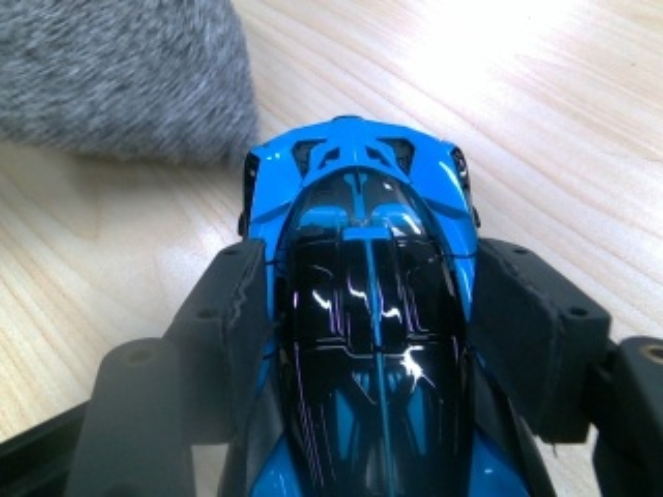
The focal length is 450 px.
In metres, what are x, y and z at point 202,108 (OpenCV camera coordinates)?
(-0.041, -0.044, 0.142)

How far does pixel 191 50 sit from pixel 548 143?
0.132m

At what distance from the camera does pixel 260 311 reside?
0.084 m

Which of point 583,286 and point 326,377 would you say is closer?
point 326,377

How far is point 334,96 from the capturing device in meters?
0.186

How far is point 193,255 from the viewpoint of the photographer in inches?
5.72

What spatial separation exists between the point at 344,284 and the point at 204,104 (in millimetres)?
80

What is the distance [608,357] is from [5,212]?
18.0 centimetres

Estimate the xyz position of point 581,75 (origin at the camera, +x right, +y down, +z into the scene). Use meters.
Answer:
(0.107, -0.075, 0.193)

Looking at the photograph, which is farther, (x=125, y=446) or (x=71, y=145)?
(x=71, y=145)

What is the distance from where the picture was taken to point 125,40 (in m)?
0.130

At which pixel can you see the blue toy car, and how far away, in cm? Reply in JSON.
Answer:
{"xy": [359, 195], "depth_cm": 12.8}

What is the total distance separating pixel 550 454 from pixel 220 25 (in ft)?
0.510

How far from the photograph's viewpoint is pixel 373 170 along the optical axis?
0.133 m

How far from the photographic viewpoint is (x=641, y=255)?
0.145m

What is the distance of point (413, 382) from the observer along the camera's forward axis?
0.300ft

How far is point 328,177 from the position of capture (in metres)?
0.133
